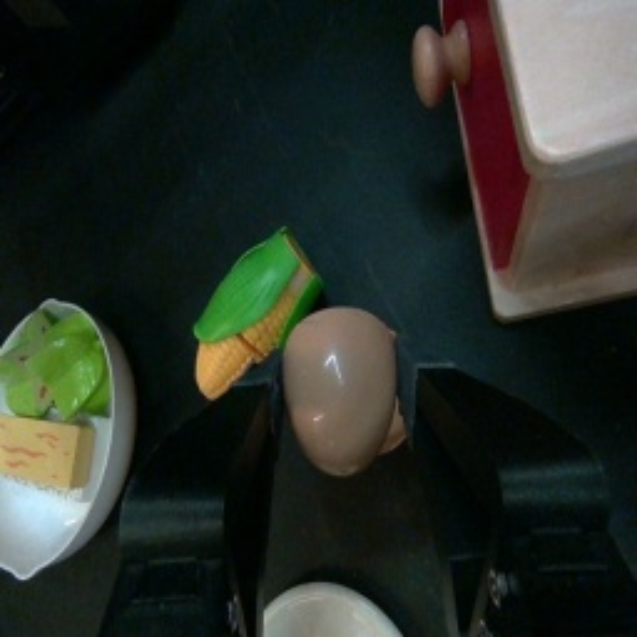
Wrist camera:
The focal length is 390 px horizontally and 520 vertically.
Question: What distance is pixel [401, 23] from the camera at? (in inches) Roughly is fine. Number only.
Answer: 9

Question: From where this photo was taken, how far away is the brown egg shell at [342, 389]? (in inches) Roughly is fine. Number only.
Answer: 5

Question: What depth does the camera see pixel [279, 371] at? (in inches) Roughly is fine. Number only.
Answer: 5

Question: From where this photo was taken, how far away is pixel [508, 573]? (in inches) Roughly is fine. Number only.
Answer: 3

